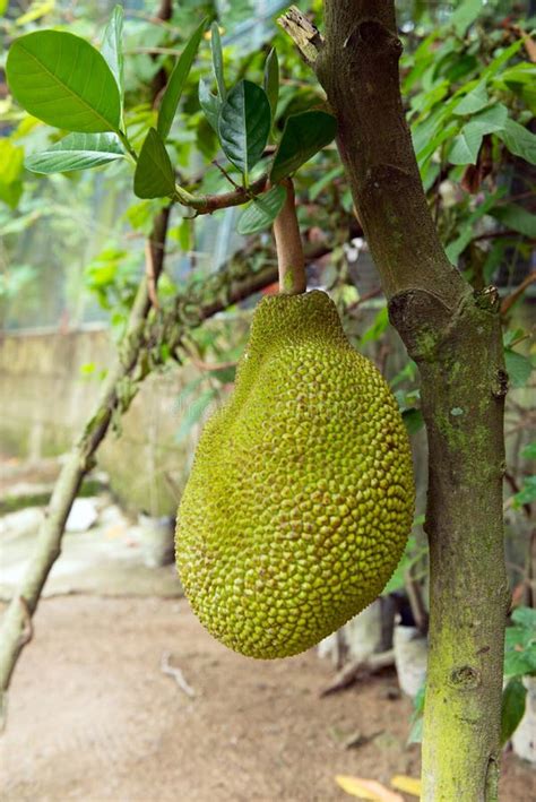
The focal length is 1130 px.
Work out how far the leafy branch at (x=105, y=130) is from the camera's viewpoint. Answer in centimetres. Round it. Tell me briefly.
It's 102 cm away.
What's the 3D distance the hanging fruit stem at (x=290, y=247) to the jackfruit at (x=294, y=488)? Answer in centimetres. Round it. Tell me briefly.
25 cm
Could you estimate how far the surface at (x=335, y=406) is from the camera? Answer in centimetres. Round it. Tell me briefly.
The depth is 111 cm.
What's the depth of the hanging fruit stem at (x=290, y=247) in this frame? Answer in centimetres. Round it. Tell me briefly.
I'd say 116 cm.
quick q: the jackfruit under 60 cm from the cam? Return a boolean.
false
